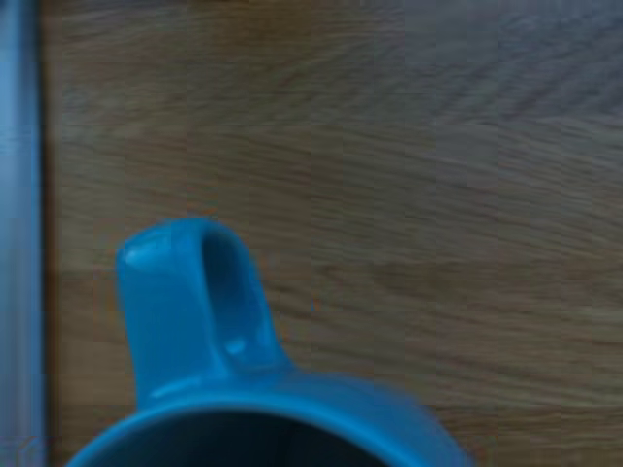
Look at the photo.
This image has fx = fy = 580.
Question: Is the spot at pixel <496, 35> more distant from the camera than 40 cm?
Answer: No

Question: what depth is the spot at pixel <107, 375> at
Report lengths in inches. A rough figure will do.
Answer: 9 in

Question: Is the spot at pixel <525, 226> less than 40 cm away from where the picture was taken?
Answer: Yes

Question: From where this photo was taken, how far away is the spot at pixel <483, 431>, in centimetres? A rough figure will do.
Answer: 20 cm

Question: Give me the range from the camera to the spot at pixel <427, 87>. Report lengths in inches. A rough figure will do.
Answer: 8 in

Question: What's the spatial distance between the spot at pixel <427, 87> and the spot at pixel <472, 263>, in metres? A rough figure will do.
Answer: 0.07 m

